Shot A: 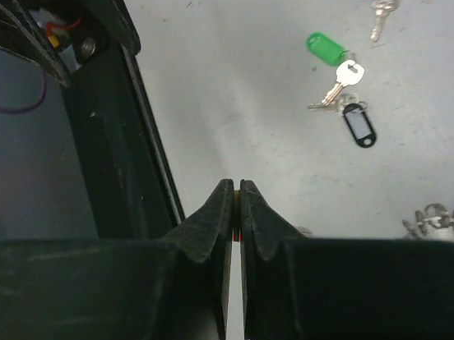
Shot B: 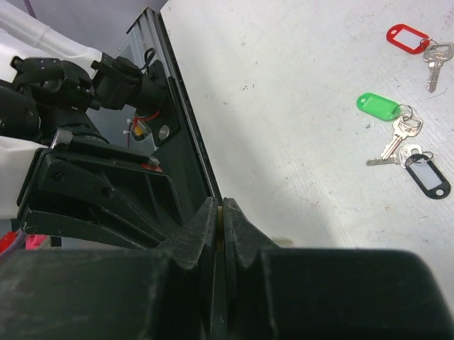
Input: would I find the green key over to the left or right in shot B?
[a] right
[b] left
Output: [a] right
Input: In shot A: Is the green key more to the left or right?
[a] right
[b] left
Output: [a] right
